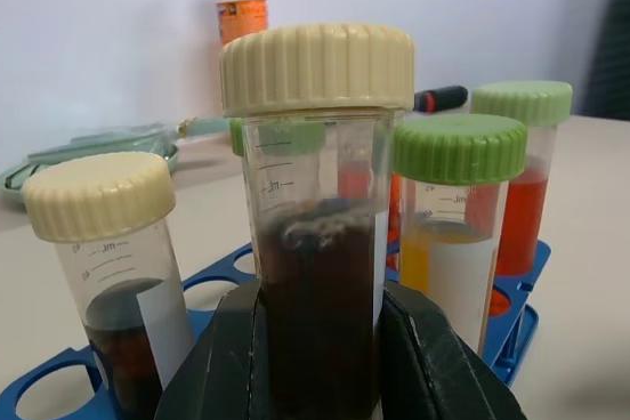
> narrower than 2 centimetres, the cream cap at <98, 196>? Return a boolean.
false
